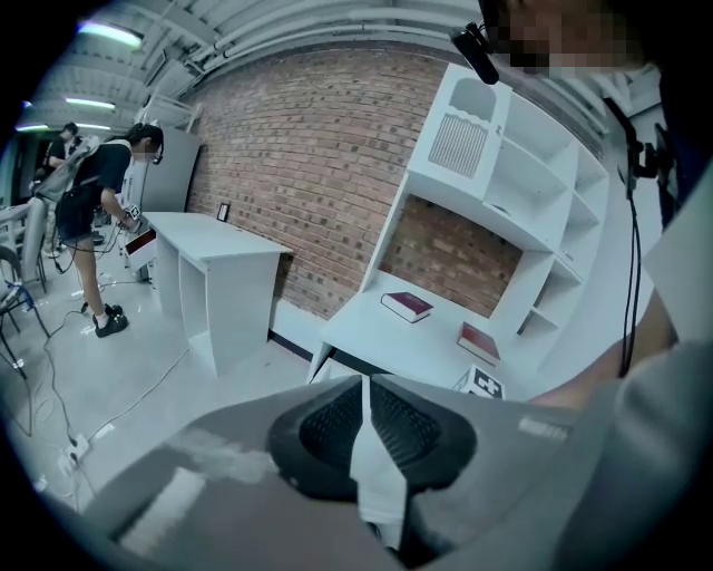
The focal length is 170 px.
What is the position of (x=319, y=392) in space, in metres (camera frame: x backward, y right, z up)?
(-0.080, -0.022, -0.055)

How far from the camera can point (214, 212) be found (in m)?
1.150

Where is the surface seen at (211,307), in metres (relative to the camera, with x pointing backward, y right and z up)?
(-0.600, -0.661, -0.085)

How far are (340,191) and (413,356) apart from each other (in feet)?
3.007

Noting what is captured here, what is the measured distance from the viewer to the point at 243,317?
2.726 ft

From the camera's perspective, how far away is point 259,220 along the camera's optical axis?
105.8 cm

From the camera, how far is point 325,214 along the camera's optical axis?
0.941m

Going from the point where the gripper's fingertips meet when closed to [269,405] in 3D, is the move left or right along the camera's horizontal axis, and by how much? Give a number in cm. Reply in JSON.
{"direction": "left", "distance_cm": 4.9}

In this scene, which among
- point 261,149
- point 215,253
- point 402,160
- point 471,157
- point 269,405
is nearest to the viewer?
point 269,405

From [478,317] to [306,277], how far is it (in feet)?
3.448

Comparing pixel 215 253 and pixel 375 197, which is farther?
pixel 375 197

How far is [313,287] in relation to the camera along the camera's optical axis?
1075 millimetres

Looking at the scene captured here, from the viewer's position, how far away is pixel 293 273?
42.73 inches

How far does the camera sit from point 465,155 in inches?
17.93

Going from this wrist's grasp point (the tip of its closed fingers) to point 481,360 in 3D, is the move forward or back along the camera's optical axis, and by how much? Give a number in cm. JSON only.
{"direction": "forward", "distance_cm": 37.3}

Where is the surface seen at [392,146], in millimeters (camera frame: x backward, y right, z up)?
(-756, 181, 782)

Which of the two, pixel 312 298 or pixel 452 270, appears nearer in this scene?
pixel 452 270

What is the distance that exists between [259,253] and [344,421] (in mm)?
880

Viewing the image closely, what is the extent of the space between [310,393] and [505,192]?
1.077m

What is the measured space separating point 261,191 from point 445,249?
4.168 feet

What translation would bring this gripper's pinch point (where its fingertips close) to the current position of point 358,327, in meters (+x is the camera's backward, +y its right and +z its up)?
(-0.331, -0.012, -0.051)

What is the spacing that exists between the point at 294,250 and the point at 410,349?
93.5 centimetres

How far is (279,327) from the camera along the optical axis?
3.864 feet

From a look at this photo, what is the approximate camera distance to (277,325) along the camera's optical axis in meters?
1.176

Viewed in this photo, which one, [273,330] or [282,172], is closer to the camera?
[282,172]

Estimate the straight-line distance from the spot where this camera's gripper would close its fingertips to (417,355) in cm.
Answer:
35.3

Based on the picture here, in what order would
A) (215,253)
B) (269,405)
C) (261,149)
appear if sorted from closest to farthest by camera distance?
(269,405), (215,253), (261,149)
